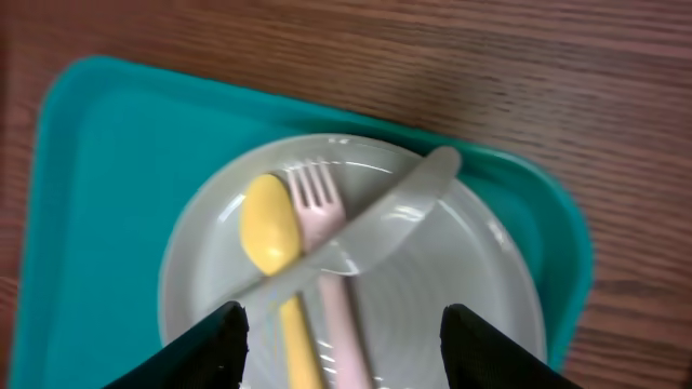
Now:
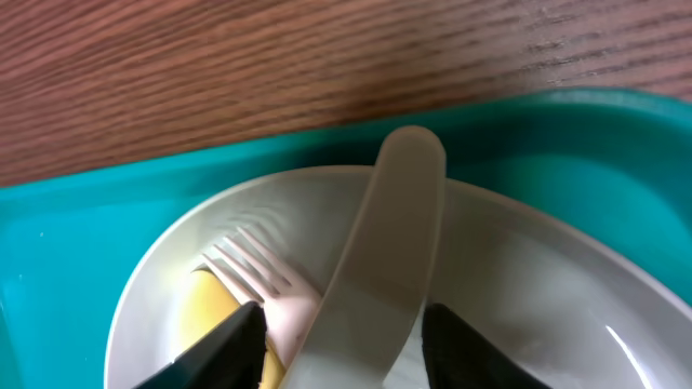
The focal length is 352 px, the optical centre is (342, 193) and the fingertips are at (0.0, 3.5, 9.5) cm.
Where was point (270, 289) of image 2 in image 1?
[319, 200]
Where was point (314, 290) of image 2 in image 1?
[344, 209]
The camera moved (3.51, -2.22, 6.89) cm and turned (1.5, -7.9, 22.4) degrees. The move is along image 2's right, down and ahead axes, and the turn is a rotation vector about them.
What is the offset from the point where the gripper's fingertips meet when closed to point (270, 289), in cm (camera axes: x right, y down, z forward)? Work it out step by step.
Match in image 1: (319, 200)
Lens distortion: small
Without the rotation = (319, 200) rotated by (-1.5, 7.9, -22.4) degrees = (373, 208)
Shift in x = 373 - 270 = 103 px
Pixels from centre = 373 - 342 = 31 px
Depth = (focal length * move right - pixels from centre * move ahead) / shift = (352 * 3.51 - 31 * 6.89) / 103 = (1235.52 - 213.59) / 103 = 1021.93 / 103 = 9.9 cm
Right of the camera = (x - centre x) * depth / focal length = (270 - 342) * 9.9 / 352 = -2.0 cm
Down from the camera = (y - centre y) * depth / focal length = (289 - 193) * 9.9 / 352 = 2.7 cm
From the fingertips = (right, down, depth) - fingertips = (-2.0, 2.7, 9.9) - (0.0, 3.5, 9.5) = (-2.0, -0.8, 0.4) cm
Between the fingers? maybe
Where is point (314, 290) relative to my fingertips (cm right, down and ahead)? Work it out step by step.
Match in image 1: (344, 209)
Lens distortion: small
Without the rotation = (344, 209) rotated by (-1.5, 7.9, -22.4) degrees = (400, 207)
Shift in x = 400 - 314 = 86 px
Pixels from centre = 400 - 342 = 58 px
Depth = (focal length * move right - pixels from centre * move ahead) / shift = (352 * 3.51 - 58 * 6.89) / 86 = (1235.52 - 399.62) / 86 = 835.9 / 86 = 9.7 cm
Right of the camera = (x - centre x) * depth / focal length = (314 - 342) * 9.7 / 352 = -0.8 cm
Down from the camera = (y - centre y) * depth / focal length = (290 - 193) * 9.7 / 352 = 2.7 cm
From the fingertips = (right, down, depth) - fingertips = (-0.8, 2.7, 9.7) - (0.0, 3.5, 9.5) = (-0.8, -0.8, 0.2) cm
Between the fingers? maybe
